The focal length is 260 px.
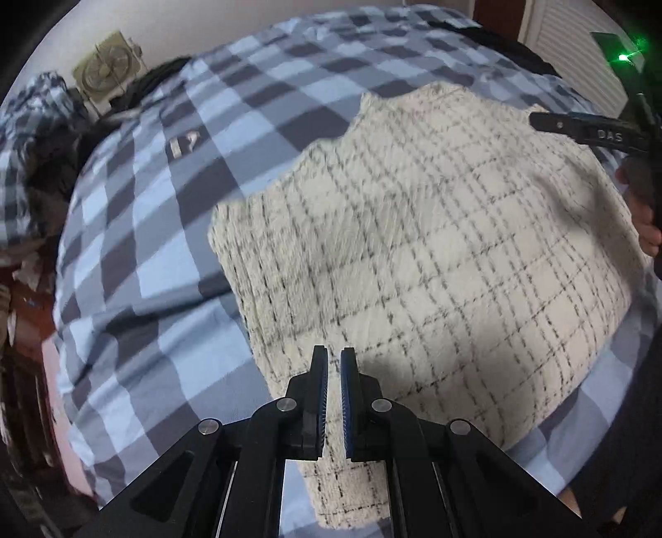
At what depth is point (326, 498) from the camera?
0.14m

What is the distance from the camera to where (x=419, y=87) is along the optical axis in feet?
1.02

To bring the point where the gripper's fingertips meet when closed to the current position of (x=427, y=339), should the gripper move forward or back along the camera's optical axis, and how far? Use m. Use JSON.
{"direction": "forward", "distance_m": 0.035}

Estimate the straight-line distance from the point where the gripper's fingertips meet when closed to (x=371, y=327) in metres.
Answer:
0.05

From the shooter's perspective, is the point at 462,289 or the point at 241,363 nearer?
the point at 462,289

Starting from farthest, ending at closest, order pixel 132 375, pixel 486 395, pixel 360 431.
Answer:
pixel 132 375 → pixel 486 395 → pixel 360 431

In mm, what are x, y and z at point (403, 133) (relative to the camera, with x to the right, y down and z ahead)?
(76, -173, 243)

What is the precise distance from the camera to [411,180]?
0.21m

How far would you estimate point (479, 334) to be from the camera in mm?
161

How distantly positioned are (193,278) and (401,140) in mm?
263

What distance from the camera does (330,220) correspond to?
20.6 cm

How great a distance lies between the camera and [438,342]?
0.537ft

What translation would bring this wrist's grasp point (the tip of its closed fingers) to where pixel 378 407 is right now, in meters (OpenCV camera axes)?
(0.014, 0.005, -0.054)

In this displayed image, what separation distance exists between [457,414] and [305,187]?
0.755ft

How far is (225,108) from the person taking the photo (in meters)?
0.34

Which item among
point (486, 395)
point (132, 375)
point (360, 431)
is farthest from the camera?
point (132, 375)

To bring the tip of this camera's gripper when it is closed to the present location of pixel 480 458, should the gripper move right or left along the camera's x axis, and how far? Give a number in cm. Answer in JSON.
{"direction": "right", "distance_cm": 4.2}

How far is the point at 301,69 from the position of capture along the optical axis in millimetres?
365

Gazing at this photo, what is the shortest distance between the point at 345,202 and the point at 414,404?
0.17 meters

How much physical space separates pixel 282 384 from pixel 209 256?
5.92 inches

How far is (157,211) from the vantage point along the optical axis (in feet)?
0.90

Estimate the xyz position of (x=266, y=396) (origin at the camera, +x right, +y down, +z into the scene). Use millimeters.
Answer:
(-57, 91, 193)

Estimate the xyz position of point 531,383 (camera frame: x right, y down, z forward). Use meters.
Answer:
(0.152, 0.075, 0.145)

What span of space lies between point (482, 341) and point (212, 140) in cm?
41.9

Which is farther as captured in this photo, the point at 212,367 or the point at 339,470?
the point at 212,367

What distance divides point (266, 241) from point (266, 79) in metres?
0.41
